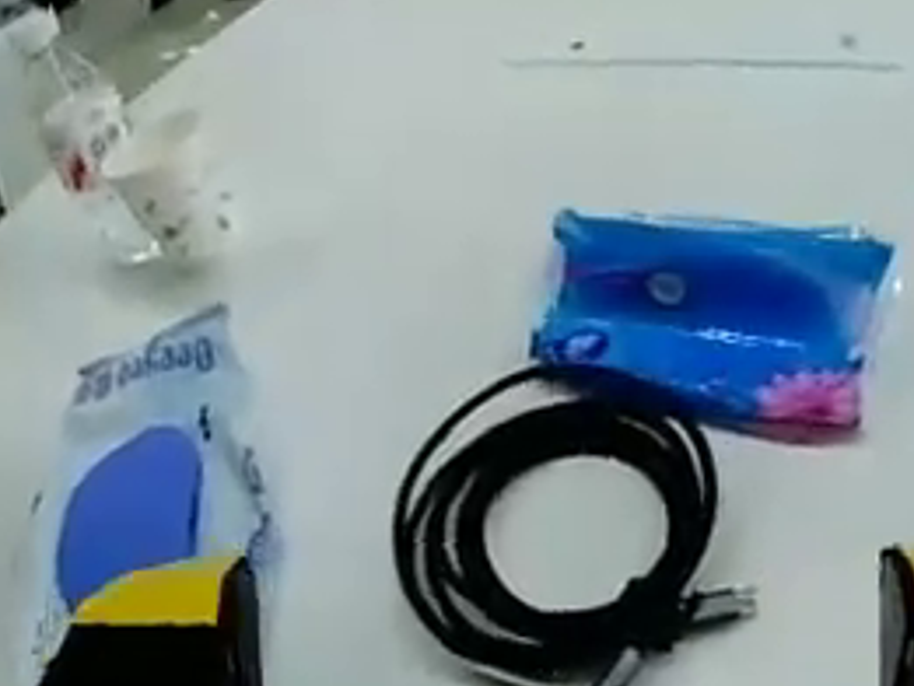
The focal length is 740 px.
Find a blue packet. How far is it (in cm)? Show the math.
Position in the image: (744, 316)
Endpoints: (553, 294), (869, 337)
Apparent size = √((869 − 553)² + (337 − 294)²) = 319 px
Physical size ≈ 12.0 cm
Distance = focal length × physical size ÷ apparent size = 740 × 12.0 ÷ 319 = 27.8 cm
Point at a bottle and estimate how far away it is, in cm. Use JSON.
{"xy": [82, 113], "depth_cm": 36.5}
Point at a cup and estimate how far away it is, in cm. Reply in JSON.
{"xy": [152, 166], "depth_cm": 34.7}
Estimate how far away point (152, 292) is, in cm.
39.4
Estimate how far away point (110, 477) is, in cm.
27.0
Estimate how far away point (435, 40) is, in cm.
59.0
